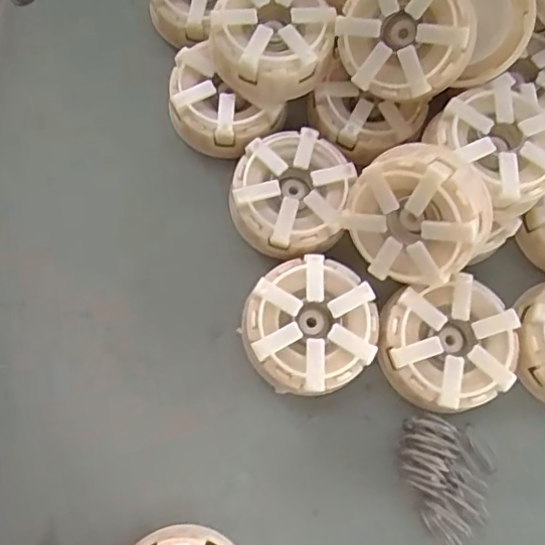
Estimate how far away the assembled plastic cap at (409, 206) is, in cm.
26.0
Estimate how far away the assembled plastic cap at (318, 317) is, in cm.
27.4
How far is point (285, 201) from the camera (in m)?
0.277
